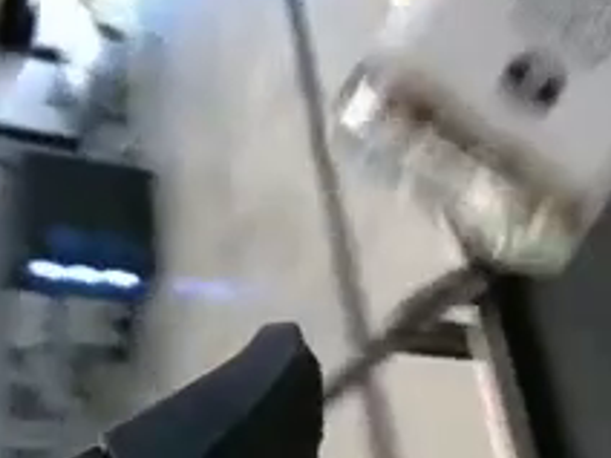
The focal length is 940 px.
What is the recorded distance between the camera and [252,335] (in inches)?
123.94

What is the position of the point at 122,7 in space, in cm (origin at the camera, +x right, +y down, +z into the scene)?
(-90.2, -113.6, 499.9)

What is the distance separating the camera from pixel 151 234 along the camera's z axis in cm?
421.8

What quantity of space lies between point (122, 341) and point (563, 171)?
4.343 metres

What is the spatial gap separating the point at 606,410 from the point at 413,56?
0.401m

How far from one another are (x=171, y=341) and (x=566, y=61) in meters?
3.716

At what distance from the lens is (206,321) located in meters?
3.489

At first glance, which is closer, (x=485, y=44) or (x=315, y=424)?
(x=315, y=424)

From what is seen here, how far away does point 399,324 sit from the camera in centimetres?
59.8

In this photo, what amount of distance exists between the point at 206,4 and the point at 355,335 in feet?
6.481

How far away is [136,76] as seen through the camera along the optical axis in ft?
15.522

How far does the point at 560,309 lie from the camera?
1.733 feet

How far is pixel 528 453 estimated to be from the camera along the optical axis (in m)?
0.526

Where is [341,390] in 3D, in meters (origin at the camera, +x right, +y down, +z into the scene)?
(0.107, 0.433, 2.550)

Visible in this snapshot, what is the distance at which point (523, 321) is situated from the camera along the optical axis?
0.556 meters

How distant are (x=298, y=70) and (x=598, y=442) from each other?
8.917 ft

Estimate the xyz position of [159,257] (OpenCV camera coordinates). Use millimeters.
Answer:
(-578, 117, 4070)

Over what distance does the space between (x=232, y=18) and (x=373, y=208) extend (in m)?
1.482

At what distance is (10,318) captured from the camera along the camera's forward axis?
4.204 meters
